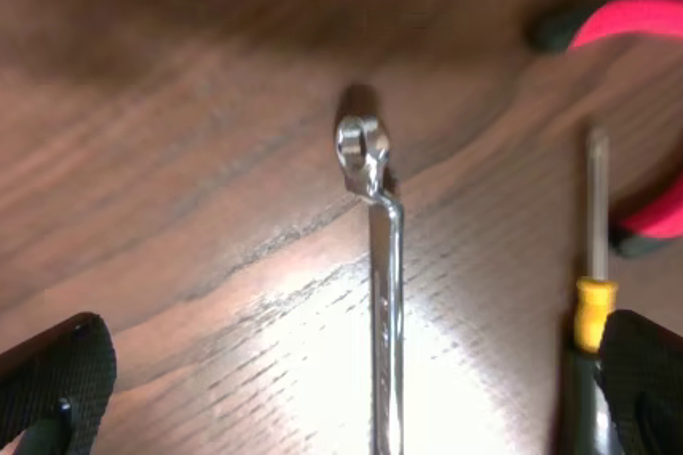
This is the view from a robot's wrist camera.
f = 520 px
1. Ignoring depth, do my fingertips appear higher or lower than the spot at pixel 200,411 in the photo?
higher
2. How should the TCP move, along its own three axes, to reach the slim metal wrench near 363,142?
right 0.2 inches, up 0.4 inches, forward 3.2 inches
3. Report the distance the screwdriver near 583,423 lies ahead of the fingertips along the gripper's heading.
2.3 inches
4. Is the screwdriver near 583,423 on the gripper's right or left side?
right
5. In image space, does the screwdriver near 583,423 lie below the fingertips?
yes
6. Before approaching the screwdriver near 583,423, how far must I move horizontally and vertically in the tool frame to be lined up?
right 3.4 inches, down 3.6 inches
